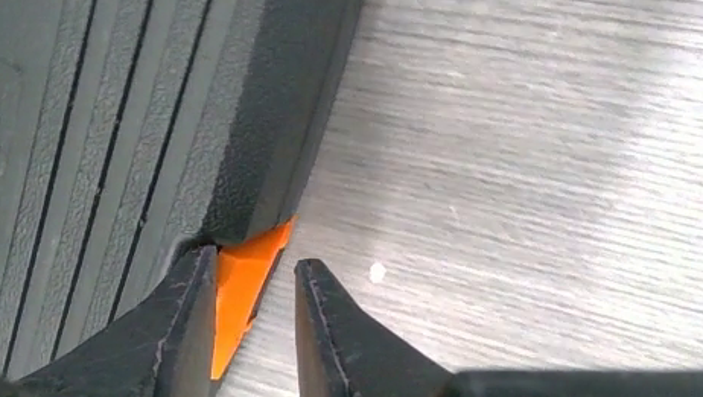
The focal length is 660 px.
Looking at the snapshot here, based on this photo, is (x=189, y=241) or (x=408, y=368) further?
(x=189, y=241)

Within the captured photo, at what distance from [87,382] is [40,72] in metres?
0.090

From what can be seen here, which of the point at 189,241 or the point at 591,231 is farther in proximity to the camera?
the point at 591,231

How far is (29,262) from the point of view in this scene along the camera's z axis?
0.151m

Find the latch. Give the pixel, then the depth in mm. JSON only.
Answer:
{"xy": [241, 298], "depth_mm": 154}

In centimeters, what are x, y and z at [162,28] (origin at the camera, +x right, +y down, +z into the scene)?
(-3.9, -3.5, 13.1)

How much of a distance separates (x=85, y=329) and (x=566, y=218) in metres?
0.131

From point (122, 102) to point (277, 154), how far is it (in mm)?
35

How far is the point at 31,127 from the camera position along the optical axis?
142 mm

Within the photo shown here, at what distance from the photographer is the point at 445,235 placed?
198mm

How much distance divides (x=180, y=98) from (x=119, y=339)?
0.061 metres

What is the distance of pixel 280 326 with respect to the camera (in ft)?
0.706

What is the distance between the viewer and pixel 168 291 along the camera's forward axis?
0.376ft

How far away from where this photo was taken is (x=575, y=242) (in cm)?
19.1

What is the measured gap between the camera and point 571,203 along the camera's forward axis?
189 millimetres

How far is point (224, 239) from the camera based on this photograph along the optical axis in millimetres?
144

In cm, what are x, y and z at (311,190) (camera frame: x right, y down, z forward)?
(-1.3, -0.2, 20.2)

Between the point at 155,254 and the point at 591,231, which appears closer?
the point at 155,254
